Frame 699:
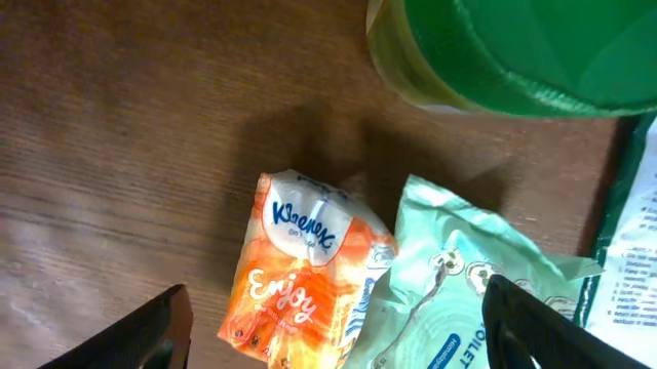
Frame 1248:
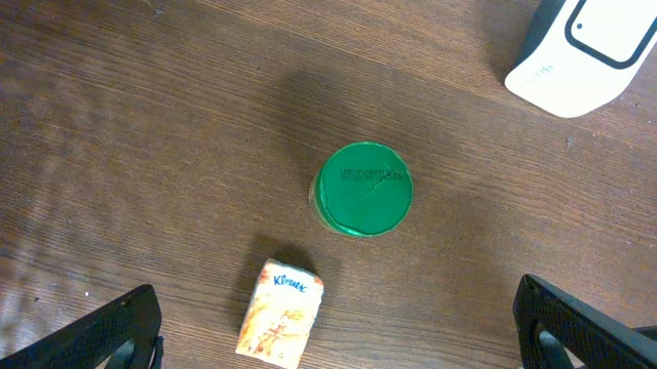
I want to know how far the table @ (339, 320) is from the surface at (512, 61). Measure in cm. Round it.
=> 32
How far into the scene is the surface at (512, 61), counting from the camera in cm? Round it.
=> 36
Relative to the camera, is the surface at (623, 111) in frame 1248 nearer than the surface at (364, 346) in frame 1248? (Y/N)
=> N
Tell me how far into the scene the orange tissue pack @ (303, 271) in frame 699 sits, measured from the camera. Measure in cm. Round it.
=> 13
